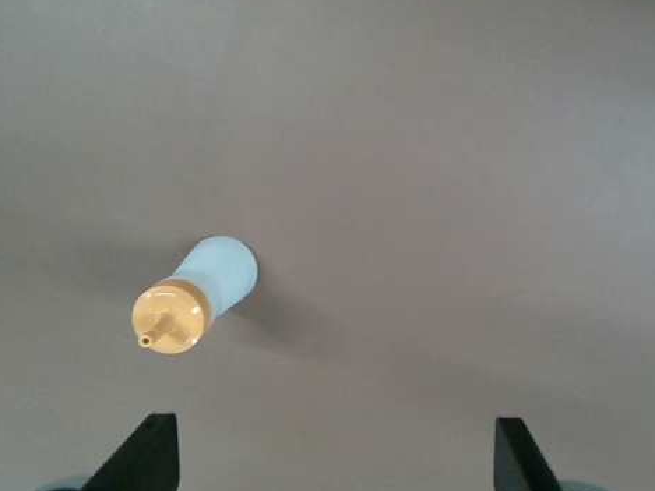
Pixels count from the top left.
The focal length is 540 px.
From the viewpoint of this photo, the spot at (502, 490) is 13.6cm away.
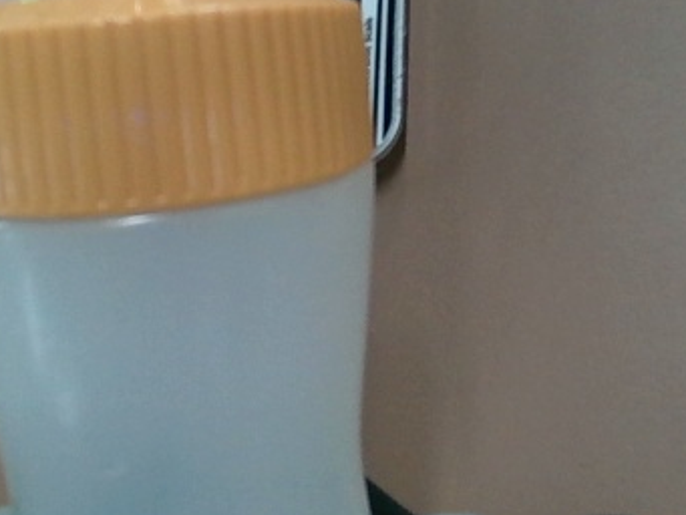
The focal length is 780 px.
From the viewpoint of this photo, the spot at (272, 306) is 7.6cm away.
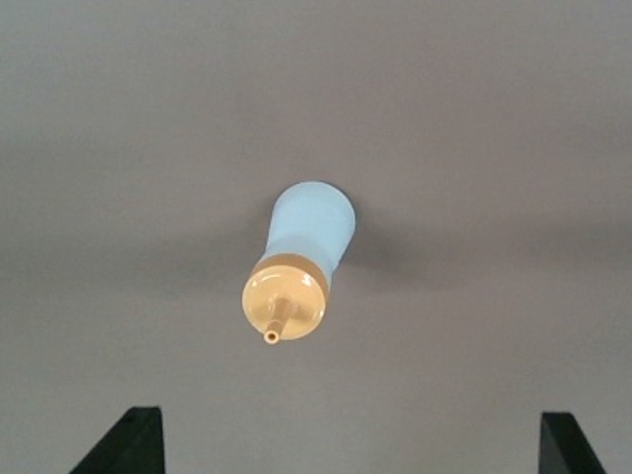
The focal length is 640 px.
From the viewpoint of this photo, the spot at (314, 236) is 46.0cm away.
